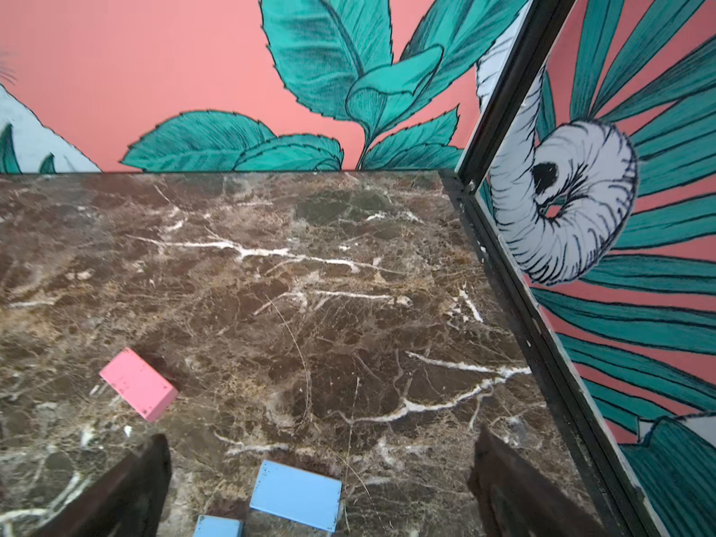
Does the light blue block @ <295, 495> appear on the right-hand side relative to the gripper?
Nope.
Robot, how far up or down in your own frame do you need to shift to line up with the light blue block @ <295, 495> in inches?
5.3 in down.
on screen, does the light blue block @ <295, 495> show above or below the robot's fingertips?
Below.
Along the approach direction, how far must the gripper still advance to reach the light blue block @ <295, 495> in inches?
About 2.5 in.
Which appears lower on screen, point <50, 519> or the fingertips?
Point <50, 519>.
